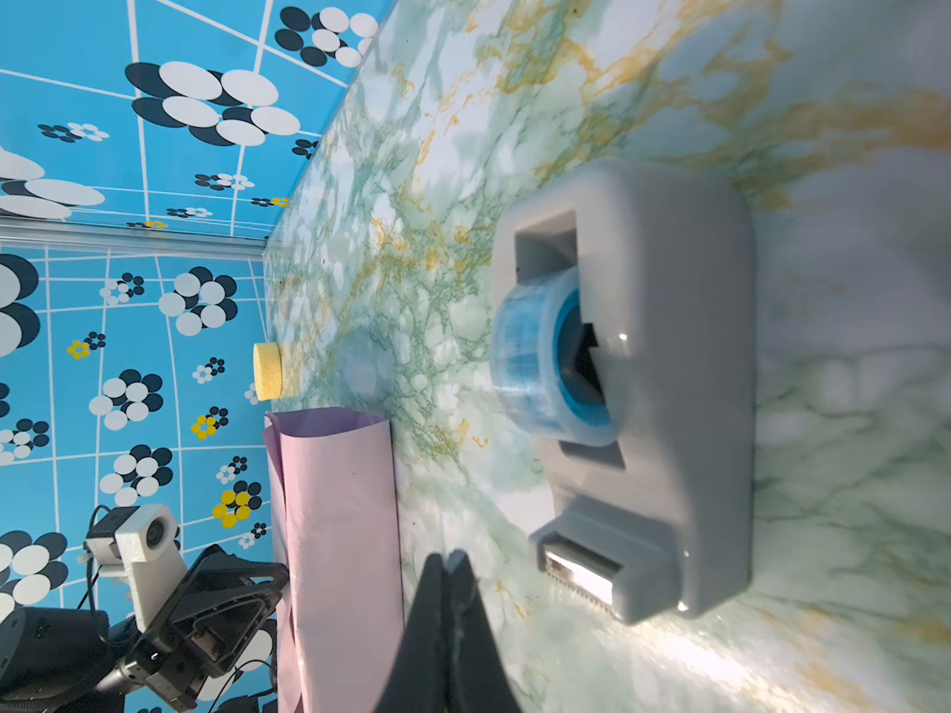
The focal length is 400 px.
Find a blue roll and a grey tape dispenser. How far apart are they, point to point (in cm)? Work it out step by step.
Blue roll: pixel (550, 402), depth ≈ 9.4 cm
Grey tape dispenser: pixel (621, 355), depth ≈ 9.4 cm
Gap in the image plane ≈ 2.0 cm
Depth gap = 9.4 - 9.4 = 0.0 cm
Distance = sqrt(gap in the image plane^2 + depth gap^2) = sqrt(2.0^2 + 0.0^2) = 2.0 cm
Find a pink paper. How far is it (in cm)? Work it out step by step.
Pixel: (328, 447)
Opposite edges: (286, 563), (399, 557)
Size in pixels = sqrt((399 - 286)^2 + (563 - 557)^2) = 113 px
Real size ≈ 8.4 cm
Distance = focal length * real size / size in pixels = 400 * 8.4 / 113 = 29.7 cm
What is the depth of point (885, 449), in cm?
9.0
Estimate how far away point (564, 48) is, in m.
0.160
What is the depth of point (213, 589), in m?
0.337
